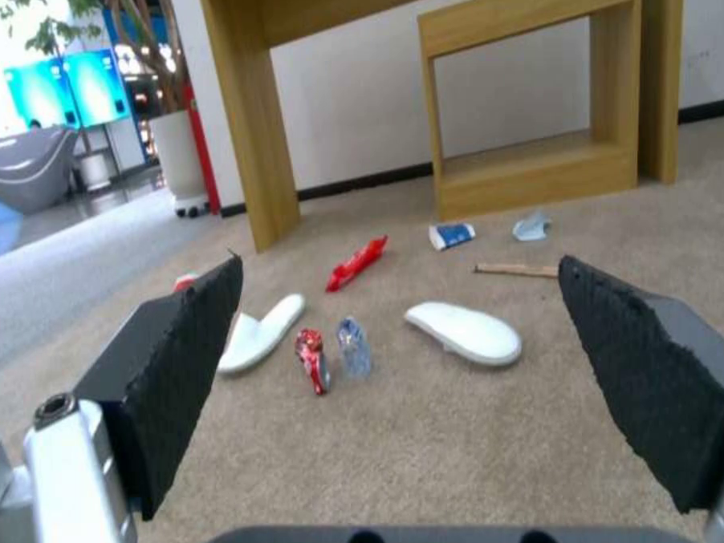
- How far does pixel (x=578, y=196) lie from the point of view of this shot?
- roughly 1.16 meters
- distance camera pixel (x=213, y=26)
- roughly 1.30 meters
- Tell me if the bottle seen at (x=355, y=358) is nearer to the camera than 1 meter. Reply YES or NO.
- YES
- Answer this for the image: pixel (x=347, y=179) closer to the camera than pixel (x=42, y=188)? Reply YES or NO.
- YES
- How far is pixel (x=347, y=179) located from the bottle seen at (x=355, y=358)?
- roughly 1.40 meters
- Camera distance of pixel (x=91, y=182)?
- roughly 6.25 meters
